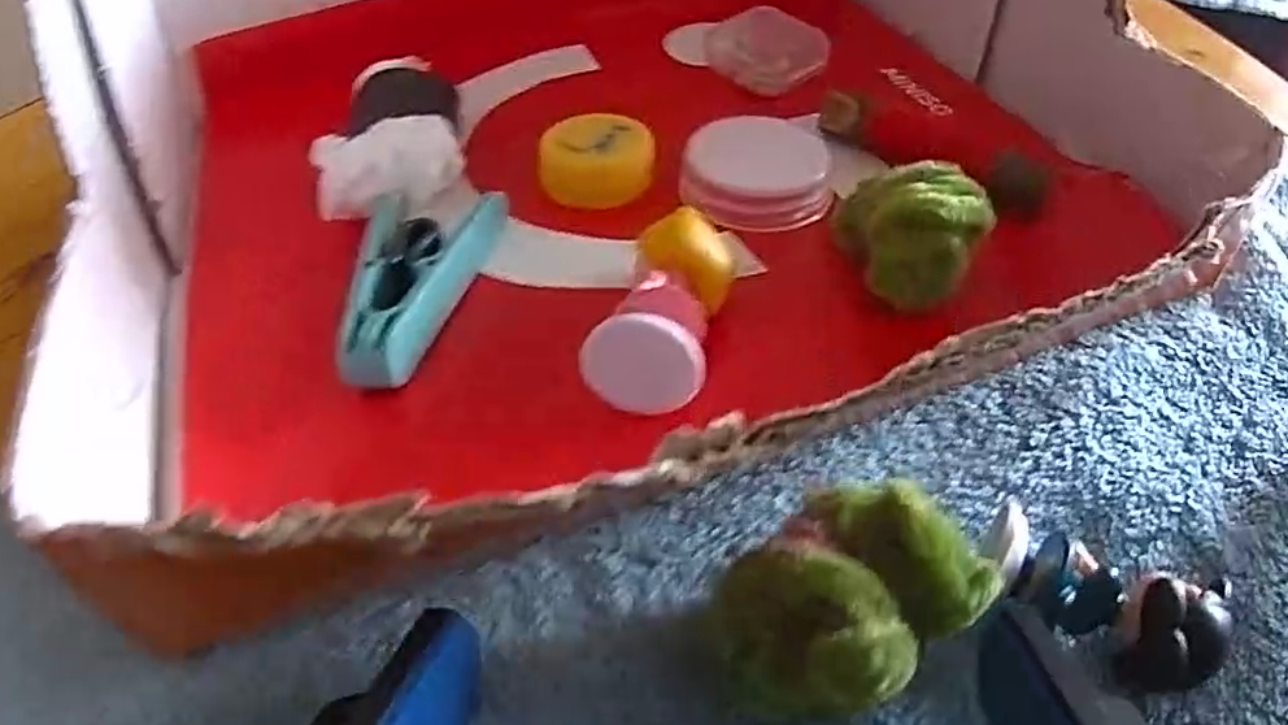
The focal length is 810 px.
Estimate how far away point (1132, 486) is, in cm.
16.0
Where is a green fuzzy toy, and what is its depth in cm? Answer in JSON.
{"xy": [836, 600], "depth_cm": 10.5}
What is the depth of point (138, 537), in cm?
8.1
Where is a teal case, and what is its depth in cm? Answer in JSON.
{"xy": [421, 295], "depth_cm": 15.2}
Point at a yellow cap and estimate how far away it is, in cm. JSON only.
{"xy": [599, 161], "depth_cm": 18.8}
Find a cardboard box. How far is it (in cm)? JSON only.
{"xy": [103, 548], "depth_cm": 8.2}
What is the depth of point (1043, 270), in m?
0.19
